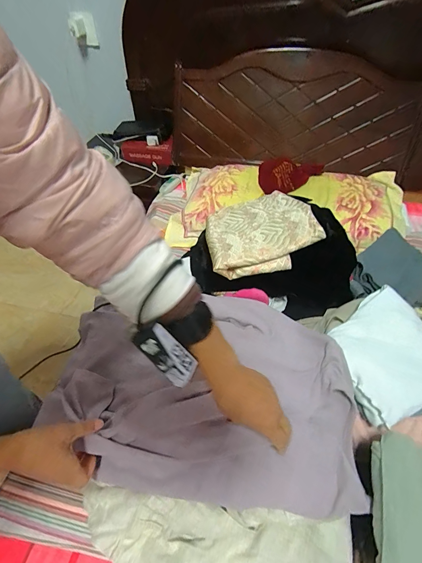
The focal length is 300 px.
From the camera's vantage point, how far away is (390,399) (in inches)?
18.78

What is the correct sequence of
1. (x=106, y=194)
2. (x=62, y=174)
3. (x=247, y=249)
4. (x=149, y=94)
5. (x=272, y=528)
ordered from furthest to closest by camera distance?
1. (x=149, y=94)
2. (x=247, y=249)
3. (x=272, y=528)
4. (x=106, y=194)
5. (x=62, y=174)

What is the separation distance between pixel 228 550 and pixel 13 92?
55.5 centimetres

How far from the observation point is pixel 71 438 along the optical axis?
403 millimetres

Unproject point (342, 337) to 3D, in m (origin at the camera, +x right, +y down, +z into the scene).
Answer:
(0.241, 0.102, 0.551)

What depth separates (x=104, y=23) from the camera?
1.07 meters

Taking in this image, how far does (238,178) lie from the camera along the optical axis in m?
0.98

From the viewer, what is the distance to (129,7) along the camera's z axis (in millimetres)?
1030

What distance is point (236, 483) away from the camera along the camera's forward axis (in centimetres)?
41.2

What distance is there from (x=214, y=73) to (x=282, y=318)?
0.85 m

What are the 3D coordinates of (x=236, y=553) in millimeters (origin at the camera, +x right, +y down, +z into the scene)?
(35, 369, 409)

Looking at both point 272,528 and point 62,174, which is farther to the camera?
point 272,528

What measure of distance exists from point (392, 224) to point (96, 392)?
84.3cm

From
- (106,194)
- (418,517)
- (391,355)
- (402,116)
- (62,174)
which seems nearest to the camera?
(62,174)

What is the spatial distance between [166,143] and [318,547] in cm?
121.0

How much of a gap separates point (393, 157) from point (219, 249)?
2.657 feet

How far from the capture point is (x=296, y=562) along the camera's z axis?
407 mm

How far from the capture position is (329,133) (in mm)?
1046

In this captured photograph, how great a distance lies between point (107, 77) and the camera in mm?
1180

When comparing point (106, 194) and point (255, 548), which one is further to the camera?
point (255, 548)

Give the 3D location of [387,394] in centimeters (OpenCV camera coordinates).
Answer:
(28.1, 18.0, 47.9)

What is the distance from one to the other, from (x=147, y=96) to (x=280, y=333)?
1086 millimetres

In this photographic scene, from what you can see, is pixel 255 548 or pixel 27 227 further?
pixel 255 548
